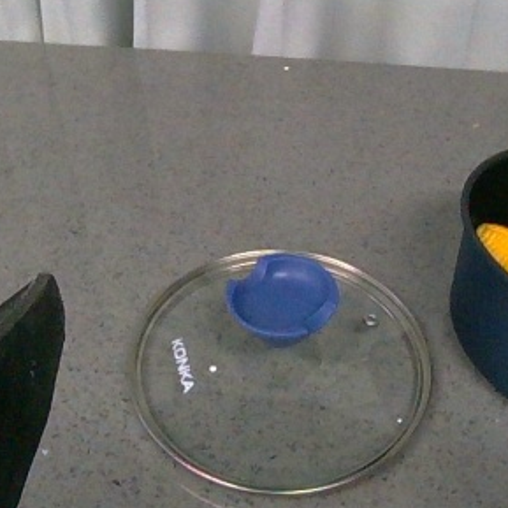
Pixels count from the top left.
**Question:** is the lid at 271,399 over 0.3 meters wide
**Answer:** no

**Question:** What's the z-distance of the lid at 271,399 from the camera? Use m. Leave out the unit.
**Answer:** 0.377

